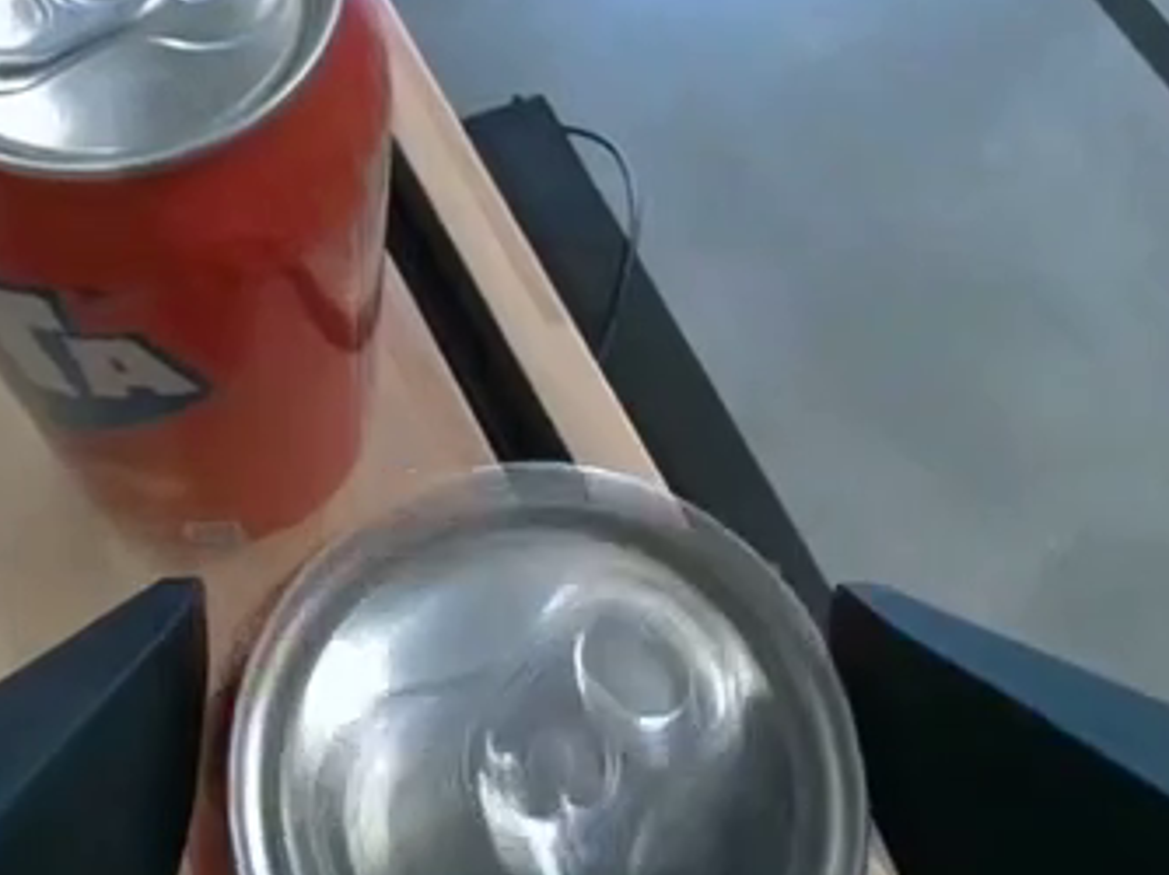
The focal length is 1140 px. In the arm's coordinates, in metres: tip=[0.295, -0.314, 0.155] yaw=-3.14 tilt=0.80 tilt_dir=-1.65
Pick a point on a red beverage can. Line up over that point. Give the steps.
Red beverage can: pixel (117, 40)
Spot straight below the gripper: (547, 626)
Error right in the picture: about -0.047 m
Error up in the picture: about 0.062 m
Picture right, in the arm's axes = (cos(yaw), sin(yaw)) = (cos(-3.14), sin(-3.14)) = (-1.000, -0.002)
Picture up, in the arm's axes = (-sin(yaw), cos(yaw)) = (0.002, -1.000)
Move = error right * picture right + error up * picture up = -0.047 * (-1.000, -0.002) + 0.062 * (0.002, -1.000) = (0.047, -0.062) m
New position = tip + move = (0.295, -0.314) + (0.047, -0.062) = (0.342, -0.376) m
Distance to move = sqrt(0.047^2 + (-0.062)^2) = 0.078 m
Lined up to begin with (within 0.02 m)? 0.078 >= 0.02, so no
